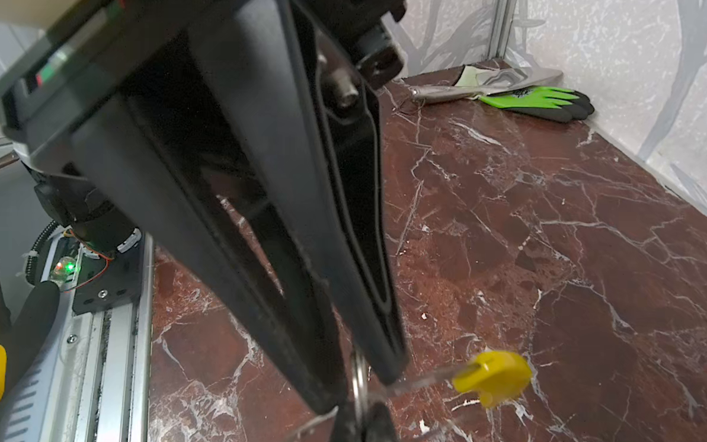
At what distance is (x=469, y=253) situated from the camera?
0.505m

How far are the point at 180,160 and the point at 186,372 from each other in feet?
1.276

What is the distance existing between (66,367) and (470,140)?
1.978 feet

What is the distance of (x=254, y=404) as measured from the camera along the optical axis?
396 mm

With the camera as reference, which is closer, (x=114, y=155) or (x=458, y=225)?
(x=114, y=155)

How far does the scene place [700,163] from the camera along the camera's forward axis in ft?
1.828

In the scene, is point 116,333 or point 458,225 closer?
point 116,333

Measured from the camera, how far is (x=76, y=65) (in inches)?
3.51

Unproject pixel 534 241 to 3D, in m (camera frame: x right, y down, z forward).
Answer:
(0.233, 0.023, 0.514)

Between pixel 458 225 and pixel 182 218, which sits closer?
pixel 182 218

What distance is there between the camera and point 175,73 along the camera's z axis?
0.292 feet

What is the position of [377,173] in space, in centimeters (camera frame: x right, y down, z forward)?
(0.7, -1.3, 11.7)

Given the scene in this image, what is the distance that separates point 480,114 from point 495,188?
0.188 meters

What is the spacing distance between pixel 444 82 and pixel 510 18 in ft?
0.723

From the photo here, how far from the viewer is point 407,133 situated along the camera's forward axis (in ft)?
2.220

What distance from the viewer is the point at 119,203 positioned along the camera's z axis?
0.290 ft

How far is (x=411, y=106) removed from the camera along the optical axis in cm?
73.3

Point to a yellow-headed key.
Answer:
[492, 378]
